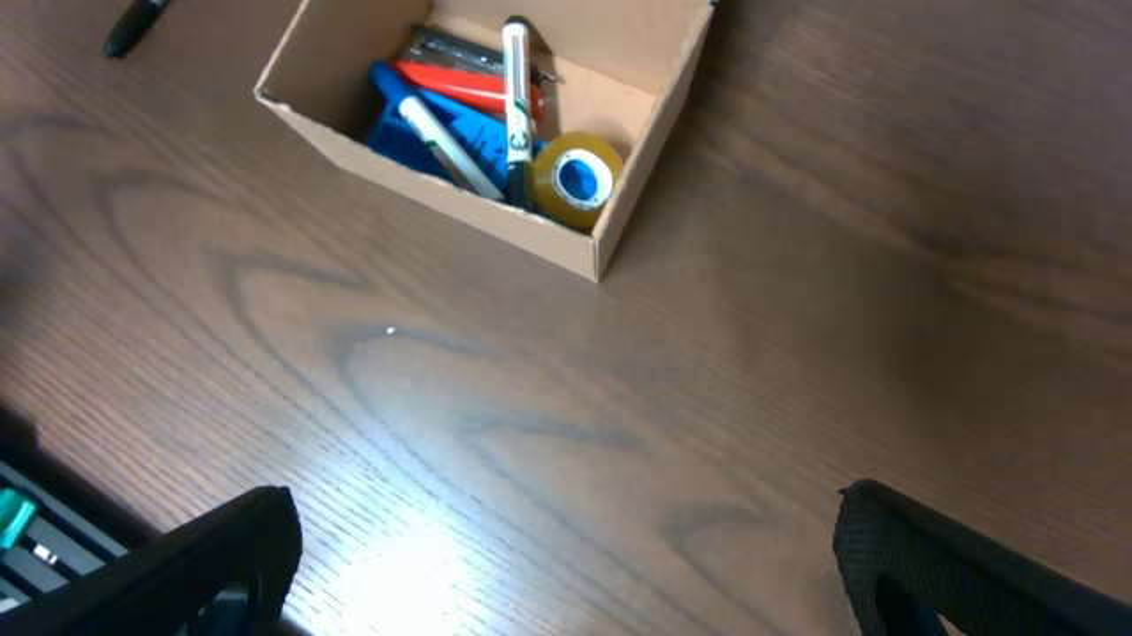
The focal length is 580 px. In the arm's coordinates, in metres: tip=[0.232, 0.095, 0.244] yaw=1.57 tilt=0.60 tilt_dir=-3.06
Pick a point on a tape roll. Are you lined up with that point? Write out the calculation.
Tape roll: at (579, 165)
Where the gripper would land, going straight down: (586, 445)
Offset right in the picture: about -0.004 m
Offset up in the picture: about 0.162 m
Picture right, in the arm's axes = (cos(yaw), sin(yaw)) = (cos(1.57), sin(1.57)) = (0.001, 1.000)
Picture up, in the arm's axes = (-sin(yaw), cos(yaw)) = (-1.000, 0.001)
Move = offset right * picture right + offset up * picture up = -0.004 * (0.001, 1.000) + 0.162 * (-1.000, 0.001) = (-0.162, -0.004) m
Target = tip + move = (0.232, 0.095) + (-0.162, -0.004) = (0.070, 0.091) m
Length of the move = sqrt((-0.162)^2 + (-0.004)^2) = 0.162 m
Lined up (within 0.02 m)? 0.162 >= 0.02, so no
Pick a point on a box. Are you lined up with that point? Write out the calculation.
Box: at (614, 45)
Where the gripper would land, going straight down: (586, 445)
Offset right in the picture: about 0.017 m
Offset up in the picture: about 0.237 m
Picture right, in the arm's axes = (cos(yaw), sin(yaw)) = (cos(1.57), sin(1.57)) = (0.001, 1.000)
Picture up, in the arm's axes = (-sin(yaw), cos(yaw)) = (-1.000, 0.001)
Move = offset right * picture right + offset up * picture up = 0.017 * (0.001, 1.000) + 0.237 * (-1.000, 0.001) = (-0.237, 0.017) m
Target = tip + move = (0.232, 0.095) + (-0.237, 0.017) = (-0.005, 0.112) m
Length of the move = sqrt((-0.237)^2 + 0.017^2) = 0.238 m
Lined up (within 0.02 m)? 0.238 >= 0.02, so no
